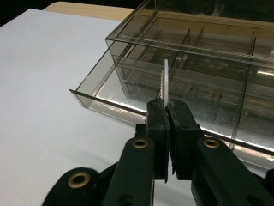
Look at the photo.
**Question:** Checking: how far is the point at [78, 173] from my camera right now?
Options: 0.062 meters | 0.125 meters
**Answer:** 0.062 meters

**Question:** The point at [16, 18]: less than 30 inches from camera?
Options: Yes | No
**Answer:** Yes

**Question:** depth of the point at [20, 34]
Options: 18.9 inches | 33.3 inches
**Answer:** 18.9 inches

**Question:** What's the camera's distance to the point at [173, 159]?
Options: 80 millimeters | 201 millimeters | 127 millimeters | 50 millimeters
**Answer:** 80 millimeters

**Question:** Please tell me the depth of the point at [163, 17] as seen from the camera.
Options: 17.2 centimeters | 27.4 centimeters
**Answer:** 27.4 centimeters

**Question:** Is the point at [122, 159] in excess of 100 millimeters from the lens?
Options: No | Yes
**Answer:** No

